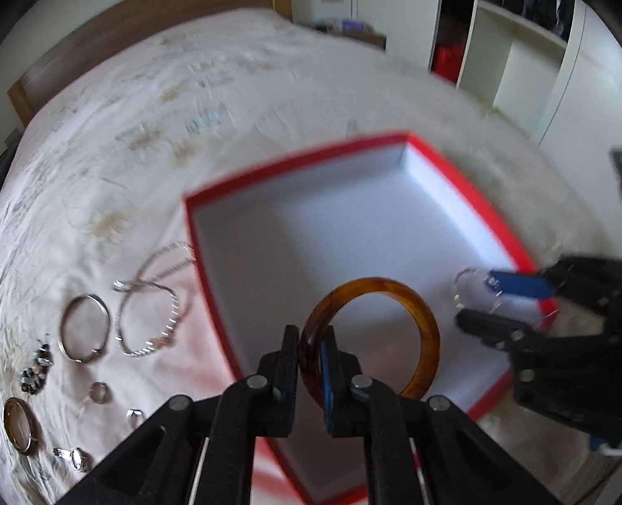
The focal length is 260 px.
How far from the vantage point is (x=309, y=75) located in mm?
364

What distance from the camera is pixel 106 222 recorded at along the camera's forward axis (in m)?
0.211

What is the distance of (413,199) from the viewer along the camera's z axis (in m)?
0.213

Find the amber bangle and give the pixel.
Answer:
[427,340]

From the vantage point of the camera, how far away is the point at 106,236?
20.3 cm

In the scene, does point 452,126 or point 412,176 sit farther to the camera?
point 452,126

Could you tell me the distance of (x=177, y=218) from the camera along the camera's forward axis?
208 millimetres

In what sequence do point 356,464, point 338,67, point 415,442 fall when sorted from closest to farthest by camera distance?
point 415,442
point 356,464
point 338,67

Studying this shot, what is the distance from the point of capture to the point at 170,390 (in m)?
0.135

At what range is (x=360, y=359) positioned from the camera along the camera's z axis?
0.466ft

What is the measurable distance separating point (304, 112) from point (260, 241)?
196mm

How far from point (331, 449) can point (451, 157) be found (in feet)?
0.970

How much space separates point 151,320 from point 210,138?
212mm

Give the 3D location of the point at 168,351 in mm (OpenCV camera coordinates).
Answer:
(-103, 70, 153)

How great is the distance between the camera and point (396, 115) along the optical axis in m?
0.282

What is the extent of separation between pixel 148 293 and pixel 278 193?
0.445ft

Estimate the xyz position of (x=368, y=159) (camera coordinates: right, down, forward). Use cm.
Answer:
(5.2, -8.4, 21.5)

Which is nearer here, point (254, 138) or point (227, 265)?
point (227, 265)
